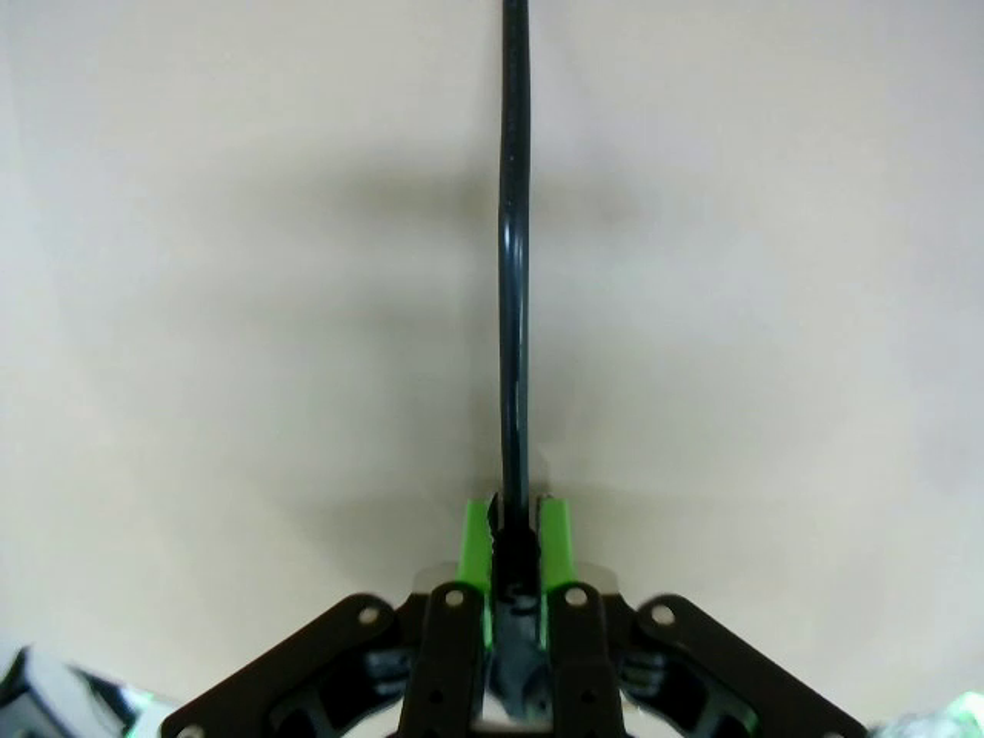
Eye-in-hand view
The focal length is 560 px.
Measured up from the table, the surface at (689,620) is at 2.6 in.
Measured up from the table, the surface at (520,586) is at 1.4 in.
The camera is 5.7 in above the table.
